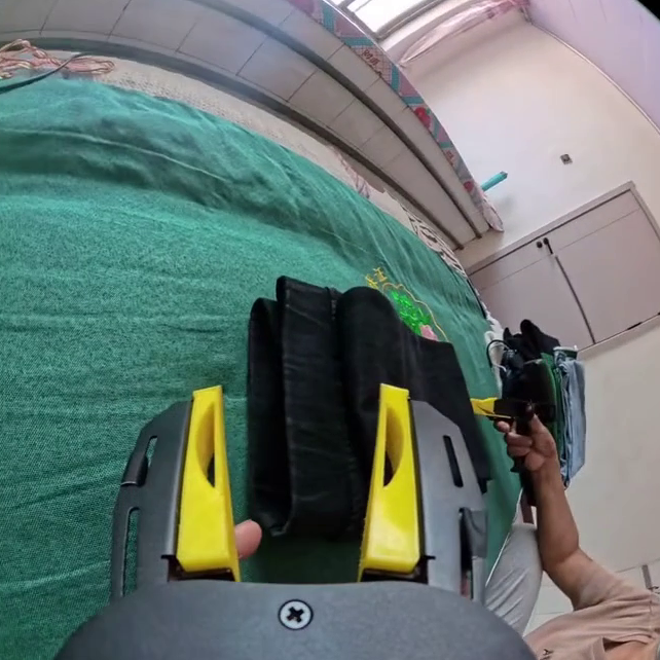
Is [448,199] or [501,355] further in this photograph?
[448,199]

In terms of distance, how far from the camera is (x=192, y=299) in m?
0.247

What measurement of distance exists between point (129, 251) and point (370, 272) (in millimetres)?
434

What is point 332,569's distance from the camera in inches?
7.94

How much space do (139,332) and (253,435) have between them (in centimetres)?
12.4

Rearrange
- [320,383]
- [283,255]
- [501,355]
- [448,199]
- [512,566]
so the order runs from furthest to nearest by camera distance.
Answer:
[448,199]
[501,355]
[512,566]
[283,255]
[320,383]

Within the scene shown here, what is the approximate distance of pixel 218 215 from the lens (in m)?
0.352

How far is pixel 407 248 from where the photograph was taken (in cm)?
79.9

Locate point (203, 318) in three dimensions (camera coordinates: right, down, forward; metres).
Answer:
(-0.113, -0.014, 0.245)

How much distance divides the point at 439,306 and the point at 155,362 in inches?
30.09

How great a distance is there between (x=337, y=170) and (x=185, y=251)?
680mm

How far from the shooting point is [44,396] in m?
0.124

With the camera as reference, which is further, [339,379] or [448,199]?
[448,199]

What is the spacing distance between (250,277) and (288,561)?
0.285 metres

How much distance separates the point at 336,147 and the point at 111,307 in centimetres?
176.2

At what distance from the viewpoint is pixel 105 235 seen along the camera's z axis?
212 mm

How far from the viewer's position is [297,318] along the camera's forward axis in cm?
27.4

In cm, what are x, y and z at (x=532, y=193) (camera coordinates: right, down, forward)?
(232.6, -168.6, 278.5)

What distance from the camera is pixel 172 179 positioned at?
0.310 meters

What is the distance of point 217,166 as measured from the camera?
367 mm

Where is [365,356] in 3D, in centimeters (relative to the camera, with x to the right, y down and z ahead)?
(3.3, 2.4, 27.0)

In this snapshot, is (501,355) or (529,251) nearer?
(501,355)

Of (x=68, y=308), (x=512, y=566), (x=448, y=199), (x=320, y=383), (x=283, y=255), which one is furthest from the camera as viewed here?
(x=448, y=199)
